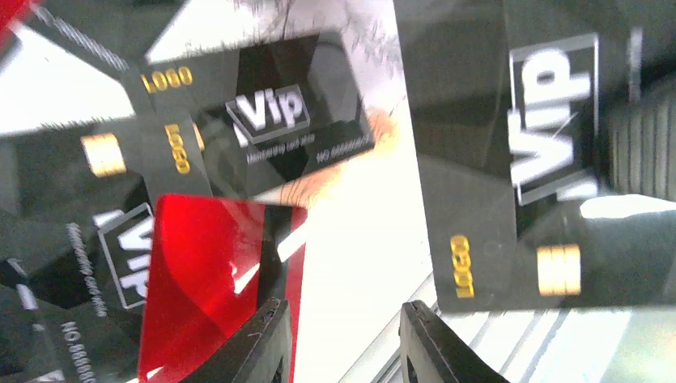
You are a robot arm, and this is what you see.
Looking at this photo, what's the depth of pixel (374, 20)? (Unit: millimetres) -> That's 158 millimetres.
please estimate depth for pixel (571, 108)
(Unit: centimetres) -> Around 6.7 centimetres.
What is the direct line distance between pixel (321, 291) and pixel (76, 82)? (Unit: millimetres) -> About 110 millimetres apart.
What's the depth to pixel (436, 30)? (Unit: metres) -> It's about 0.067 metres away.
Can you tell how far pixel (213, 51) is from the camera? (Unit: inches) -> Pixel (213, 51) sits about 4.9 inches away.
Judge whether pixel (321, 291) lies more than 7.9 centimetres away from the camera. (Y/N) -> Y
